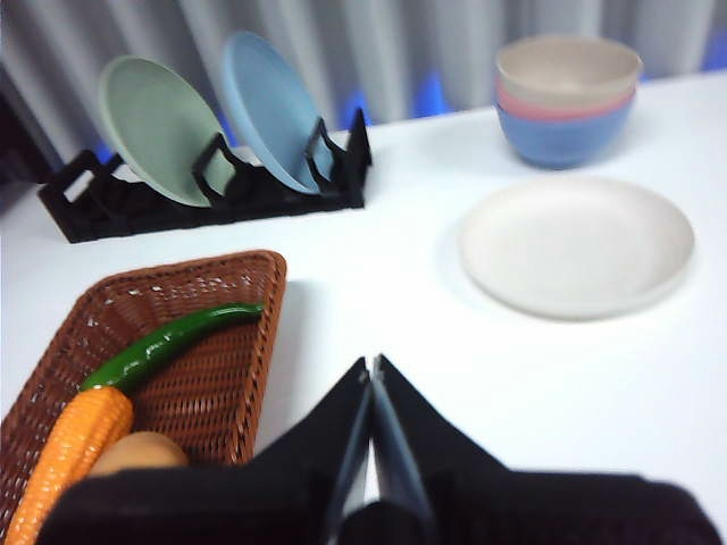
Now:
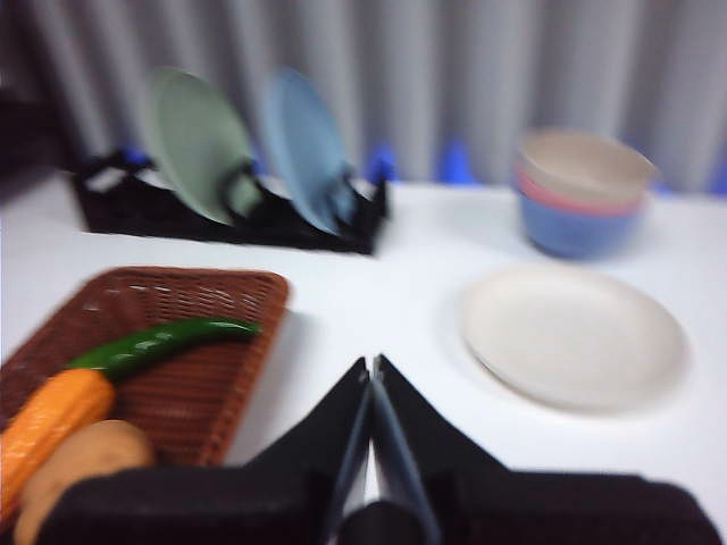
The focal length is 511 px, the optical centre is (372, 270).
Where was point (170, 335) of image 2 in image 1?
[175, 333]
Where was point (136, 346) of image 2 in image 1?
[144, 352]
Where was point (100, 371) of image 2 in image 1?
[114, 385]
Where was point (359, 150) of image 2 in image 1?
[329, 102]
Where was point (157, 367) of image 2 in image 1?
[170, 366]
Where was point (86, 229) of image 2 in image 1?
[70, 241]
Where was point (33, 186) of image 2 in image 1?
[9, 207]
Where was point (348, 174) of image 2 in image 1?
[323, 129]
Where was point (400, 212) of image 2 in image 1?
[382, 156]
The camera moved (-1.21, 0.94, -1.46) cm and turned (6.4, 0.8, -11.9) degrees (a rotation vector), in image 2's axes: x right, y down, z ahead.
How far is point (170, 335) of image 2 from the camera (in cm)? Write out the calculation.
In image 1: (175, 333)
Lens distortion: small
Without the rotation = (175, 333) rotated by (-6.4, -0.8, 11.9) degrees = (149, 348)
Shift in x = 149 - 170 = -21 px
Pixels from centre = 149 - 372 = -223 px
Depth = (focal length * move right - pixels from centre * move ahead) / shift = (511 * (-1.21) - (-223) * (-1.46)) / (-21) = (-618.31 - 325.58) / (-21) = -943.89 / (-21) = 44.9 cm
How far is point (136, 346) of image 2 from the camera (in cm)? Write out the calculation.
In image 1: (144, 352)
Lens distortion: small
Without the rotation = (144, 352) rotated by (-6.4, -0.8, 11.9) degrees = (113, 361)
Shift in x = 113 - 136 = -23 px
Pixels from centre = 113 - 372 = -259 px
Depth = (focal length * move right - pixels from centre * move ahead) / shift = (511 * (-1.21) - (-259) * (-1.46)) / (-23) = (-618.31 - 378.14) / (-23) = -996.45 / (-23) = 43.3 cm
